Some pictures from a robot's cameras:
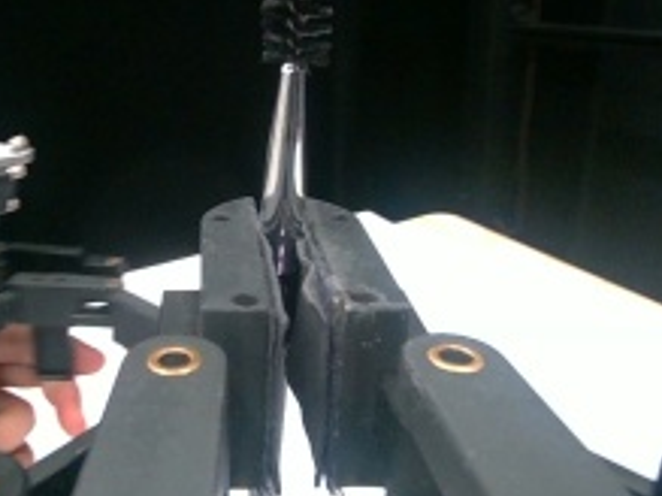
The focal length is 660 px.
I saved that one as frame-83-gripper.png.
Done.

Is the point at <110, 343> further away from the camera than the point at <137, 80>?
No
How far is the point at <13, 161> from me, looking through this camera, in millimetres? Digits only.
262
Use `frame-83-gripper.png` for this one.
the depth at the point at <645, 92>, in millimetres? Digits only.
1407
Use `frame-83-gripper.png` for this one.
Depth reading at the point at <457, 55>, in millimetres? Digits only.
1523
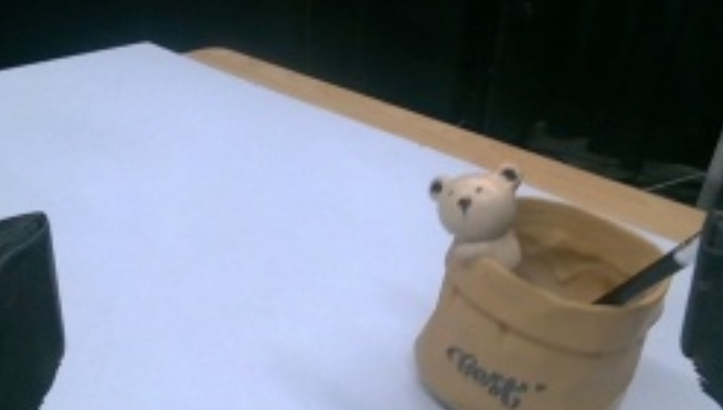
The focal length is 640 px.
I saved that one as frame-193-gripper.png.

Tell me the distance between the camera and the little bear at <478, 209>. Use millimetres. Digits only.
225
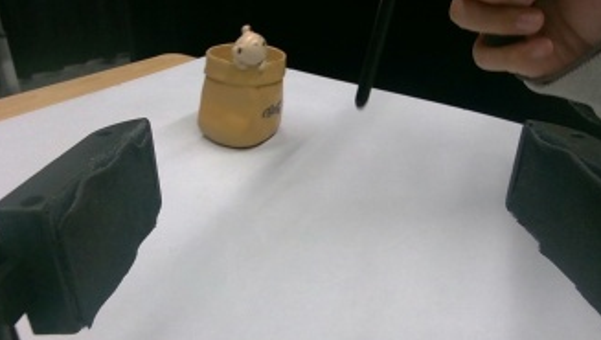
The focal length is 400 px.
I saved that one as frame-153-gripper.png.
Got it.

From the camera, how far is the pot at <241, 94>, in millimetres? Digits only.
343
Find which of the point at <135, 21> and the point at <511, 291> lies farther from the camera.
point at <135, 21>
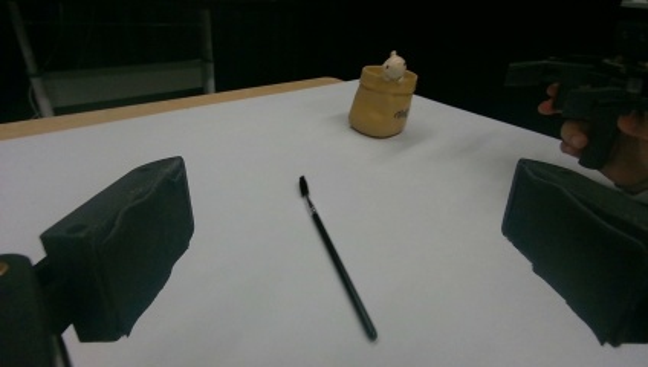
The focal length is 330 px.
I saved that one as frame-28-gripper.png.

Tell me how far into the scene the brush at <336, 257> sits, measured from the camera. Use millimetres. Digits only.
238
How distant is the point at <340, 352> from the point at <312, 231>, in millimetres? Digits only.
102
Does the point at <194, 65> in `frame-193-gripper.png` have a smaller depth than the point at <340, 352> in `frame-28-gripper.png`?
No
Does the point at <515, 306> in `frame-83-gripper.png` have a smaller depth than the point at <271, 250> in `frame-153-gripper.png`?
No
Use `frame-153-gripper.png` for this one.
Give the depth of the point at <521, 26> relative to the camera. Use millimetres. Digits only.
212
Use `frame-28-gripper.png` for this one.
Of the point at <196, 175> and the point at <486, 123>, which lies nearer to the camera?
point at <196, 175>
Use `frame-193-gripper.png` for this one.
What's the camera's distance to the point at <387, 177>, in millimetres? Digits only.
460
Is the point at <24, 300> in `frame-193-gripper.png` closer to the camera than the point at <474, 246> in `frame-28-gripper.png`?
Yes
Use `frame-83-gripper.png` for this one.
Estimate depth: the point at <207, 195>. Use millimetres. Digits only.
1332
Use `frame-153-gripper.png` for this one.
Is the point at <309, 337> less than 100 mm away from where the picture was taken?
No
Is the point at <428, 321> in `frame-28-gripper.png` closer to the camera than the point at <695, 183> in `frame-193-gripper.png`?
Yes
